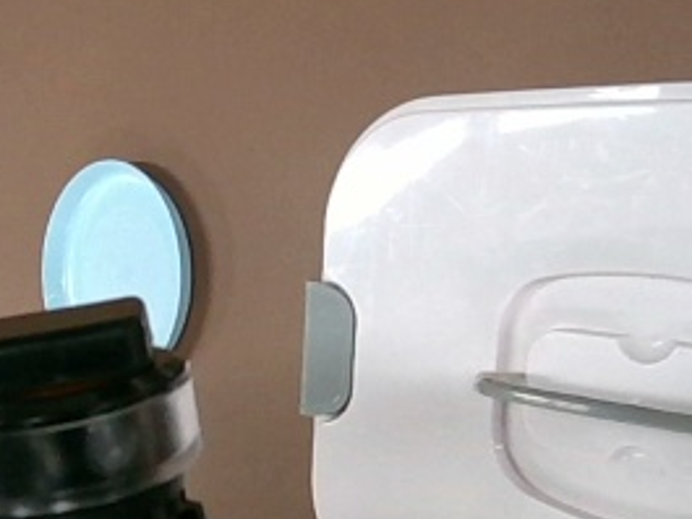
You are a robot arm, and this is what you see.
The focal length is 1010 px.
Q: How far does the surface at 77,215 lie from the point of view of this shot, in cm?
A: 84.0 centimetres
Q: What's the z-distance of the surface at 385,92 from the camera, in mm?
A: 652 millimetres
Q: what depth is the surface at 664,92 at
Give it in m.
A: 0.385 metres
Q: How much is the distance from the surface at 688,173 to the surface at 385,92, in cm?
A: 30.3 centimetres
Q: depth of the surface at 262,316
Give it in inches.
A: 28.4 inches
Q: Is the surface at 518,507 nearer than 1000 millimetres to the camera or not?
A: yes
